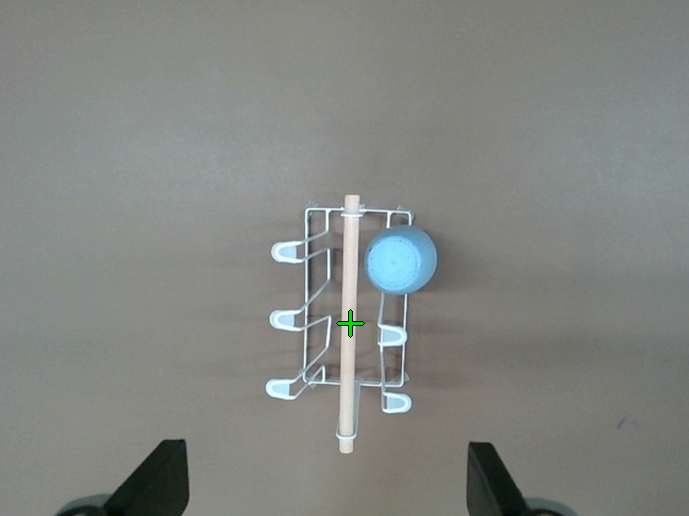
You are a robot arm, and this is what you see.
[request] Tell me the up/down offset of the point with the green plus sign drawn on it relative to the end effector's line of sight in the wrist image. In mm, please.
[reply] 7 mm up
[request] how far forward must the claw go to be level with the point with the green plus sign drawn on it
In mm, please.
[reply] approximately 286 mm
